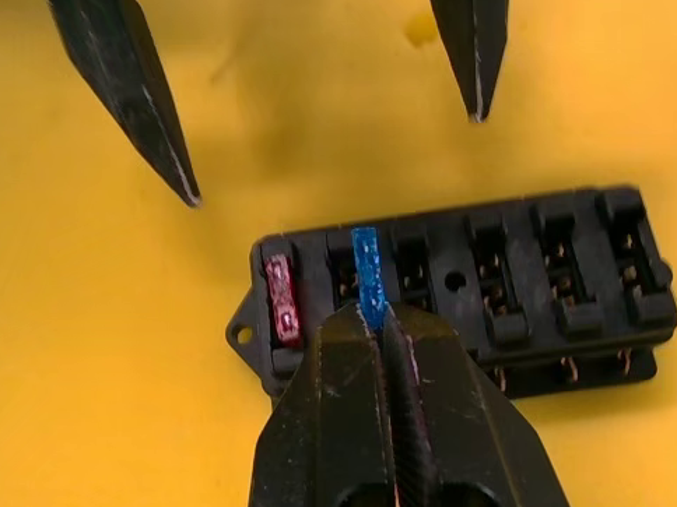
1. Give me the depth of the blue fuse seen at 367,273. Use cm. Leave out the unit.
10.5
2. Depth reading at the seated red fuse seen at 281,298? Use cm. Leave out the unit.
11.5
3. which is deeper the spot at pixel 635,398 or the spot at pixel 371,134
spot at pixel 371,134
4. is the spot at pixel 178,159 further away than 20 centimeters from cam
no
